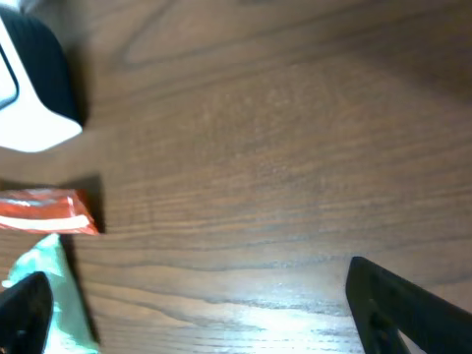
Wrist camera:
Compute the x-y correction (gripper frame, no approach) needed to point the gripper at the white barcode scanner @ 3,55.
left by 15.4 cm, then up by 5.3 cm

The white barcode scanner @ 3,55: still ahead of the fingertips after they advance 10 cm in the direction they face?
yep

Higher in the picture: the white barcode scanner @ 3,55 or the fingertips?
the white barcode scanner @ 3,55

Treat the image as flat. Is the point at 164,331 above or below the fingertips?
below

